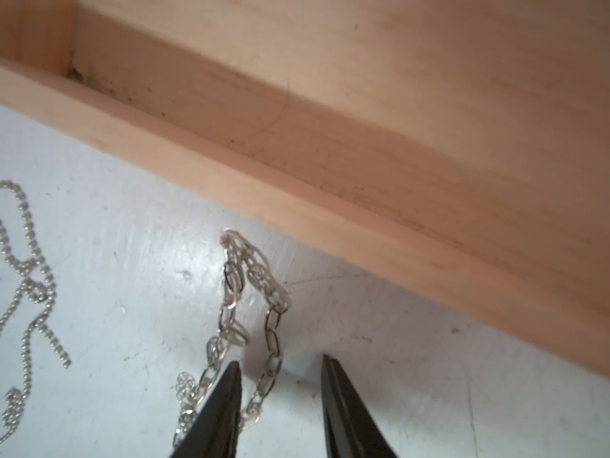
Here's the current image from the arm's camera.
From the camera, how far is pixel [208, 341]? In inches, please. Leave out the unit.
3.9
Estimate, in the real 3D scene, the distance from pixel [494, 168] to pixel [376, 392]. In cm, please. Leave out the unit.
8.1
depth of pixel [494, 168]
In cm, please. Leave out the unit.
7.7
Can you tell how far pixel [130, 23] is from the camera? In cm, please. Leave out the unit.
7.3
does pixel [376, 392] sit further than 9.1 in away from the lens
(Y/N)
N
